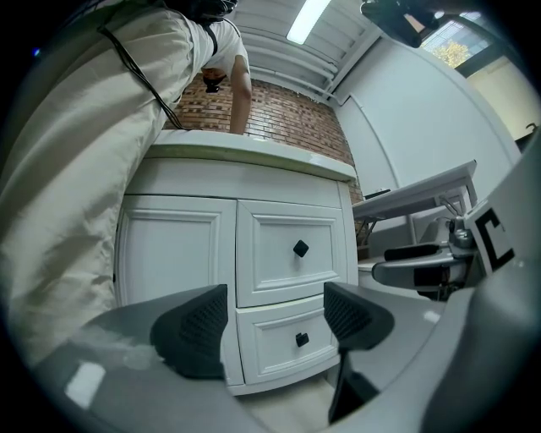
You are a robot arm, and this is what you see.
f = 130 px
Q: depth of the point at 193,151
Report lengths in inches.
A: 9.0 inches, roughly.
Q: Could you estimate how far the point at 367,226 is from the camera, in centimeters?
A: Somewhere near 88.2 centimeters.
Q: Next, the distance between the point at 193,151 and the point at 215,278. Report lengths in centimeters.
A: Looks like 26.2 centimeters.
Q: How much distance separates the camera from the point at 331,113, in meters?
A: Approximately 1.308 meters.
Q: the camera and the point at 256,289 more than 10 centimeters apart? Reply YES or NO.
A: YES
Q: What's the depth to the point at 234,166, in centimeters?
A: It's roughly 27.0 centimeters from the lens.
